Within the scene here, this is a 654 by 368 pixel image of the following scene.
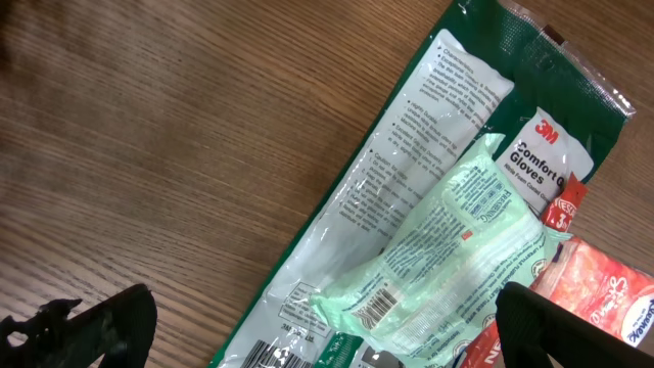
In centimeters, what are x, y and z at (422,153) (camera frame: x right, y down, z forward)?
(5.1, -1.7, 18.1)

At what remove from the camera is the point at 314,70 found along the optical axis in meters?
0.19

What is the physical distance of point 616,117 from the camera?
0.21m

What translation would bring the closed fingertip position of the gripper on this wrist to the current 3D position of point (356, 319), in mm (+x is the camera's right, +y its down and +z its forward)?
(14, 32, 66)

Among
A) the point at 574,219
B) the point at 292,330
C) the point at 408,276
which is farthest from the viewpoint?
the point at 574,219

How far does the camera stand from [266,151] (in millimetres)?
187

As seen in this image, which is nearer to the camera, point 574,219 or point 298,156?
point 298,156

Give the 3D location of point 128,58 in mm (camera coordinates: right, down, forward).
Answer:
(-105, -66, 173)

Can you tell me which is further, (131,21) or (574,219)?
(574,219)

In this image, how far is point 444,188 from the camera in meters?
0.16

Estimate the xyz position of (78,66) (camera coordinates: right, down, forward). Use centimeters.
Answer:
(-13.0, -6.1, 17.0)

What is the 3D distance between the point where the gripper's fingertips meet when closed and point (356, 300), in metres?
0.07

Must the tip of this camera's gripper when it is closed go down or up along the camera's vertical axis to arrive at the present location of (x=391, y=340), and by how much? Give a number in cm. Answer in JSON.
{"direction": "down", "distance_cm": 4.3}

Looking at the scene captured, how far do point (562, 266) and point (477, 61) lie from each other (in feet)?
0.42

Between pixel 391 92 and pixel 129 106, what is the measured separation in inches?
5.55

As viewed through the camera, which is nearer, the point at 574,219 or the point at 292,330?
the point at 292,330

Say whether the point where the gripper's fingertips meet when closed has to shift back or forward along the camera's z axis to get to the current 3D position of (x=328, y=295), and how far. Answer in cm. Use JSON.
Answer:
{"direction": "forward", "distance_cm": 6.8}

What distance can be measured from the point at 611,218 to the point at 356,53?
20.3cm

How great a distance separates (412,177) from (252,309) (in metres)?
0.11

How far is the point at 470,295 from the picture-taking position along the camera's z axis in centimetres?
16.2

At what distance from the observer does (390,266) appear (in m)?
0.16

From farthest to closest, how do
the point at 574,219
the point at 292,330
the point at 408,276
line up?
the point at 574,219, the point at 292,330, the point at 408,276

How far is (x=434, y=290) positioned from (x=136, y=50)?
7.72 inches

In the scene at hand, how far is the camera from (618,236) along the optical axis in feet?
0.73

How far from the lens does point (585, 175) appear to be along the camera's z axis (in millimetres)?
204

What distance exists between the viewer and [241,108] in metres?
0.18

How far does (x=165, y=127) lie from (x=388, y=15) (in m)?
0.14
